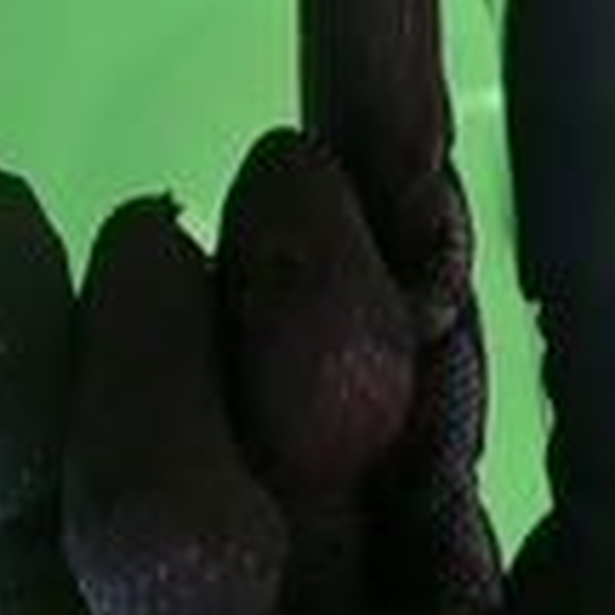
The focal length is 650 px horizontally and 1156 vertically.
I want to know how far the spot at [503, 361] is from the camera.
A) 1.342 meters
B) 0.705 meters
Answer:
A) 1.342 meters
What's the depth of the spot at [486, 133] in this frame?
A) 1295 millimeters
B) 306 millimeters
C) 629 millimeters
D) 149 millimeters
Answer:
A) 1295 millimeters
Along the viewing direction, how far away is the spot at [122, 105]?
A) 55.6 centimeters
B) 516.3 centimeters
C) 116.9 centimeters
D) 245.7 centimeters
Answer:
C) 116.9 centimeters
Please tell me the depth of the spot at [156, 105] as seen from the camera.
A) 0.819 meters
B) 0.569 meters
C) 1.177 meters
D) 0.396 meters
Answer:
C) 1.177 meters
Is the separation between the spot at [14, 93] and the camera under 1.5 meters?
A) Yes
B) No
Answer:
A) Yes
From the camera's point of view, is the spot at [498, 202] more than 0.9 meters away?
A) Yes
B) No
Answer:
A) Yes
